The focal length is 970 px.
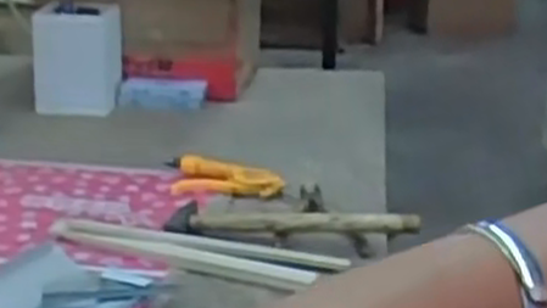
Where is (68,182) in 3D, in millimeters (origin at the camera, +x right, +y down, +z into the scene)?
(-240, 33, 1123)

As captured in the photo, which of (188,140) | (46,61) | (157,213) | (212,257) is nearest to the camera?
(212,257)

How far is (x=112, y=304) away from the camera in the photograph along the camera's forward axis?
812 millimetres

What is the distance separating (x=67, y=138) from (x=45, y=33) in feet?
0.526

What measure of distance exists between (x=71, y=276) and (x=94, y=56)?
1.959 feet

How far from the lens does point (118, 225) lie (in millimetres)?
986

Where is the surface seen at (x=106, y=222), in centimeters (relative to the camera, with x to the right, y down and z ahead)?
(-17.3, 7.1, 99.4)

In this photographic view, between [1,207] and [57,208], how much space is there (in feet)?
0.208

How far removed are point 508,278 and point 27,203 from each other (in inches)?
31.94

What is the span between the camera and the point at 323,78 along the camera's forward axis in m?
1.562

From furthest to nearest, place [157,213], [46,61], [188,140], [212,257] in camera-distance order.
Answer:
[188,140] → [46,61] → [157,213] → [212,257]

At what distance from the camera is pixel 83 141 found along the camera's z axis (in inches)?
55.57

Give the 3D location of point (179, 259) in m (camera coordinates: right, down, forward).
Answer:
(-0.089, 0.100, 0.913)

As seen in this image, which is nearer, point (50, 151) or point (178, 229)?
point (178, 229)

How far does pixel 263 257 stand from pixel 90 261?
0.163m

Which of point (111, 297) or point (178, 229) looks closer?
point (111, 297)

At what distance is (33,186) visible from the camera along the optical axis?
1.102 m

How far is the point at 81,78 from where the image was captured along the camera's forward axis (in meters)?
1.376

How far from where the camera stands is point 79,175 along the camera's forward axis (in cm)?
113.7

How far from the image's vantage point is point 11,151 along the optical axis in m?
1.350

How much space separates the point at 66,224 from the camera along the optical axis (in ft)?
3.197

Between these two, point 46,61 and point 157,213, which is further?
point 46,61

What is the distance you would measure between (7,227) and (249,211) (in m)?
0.250
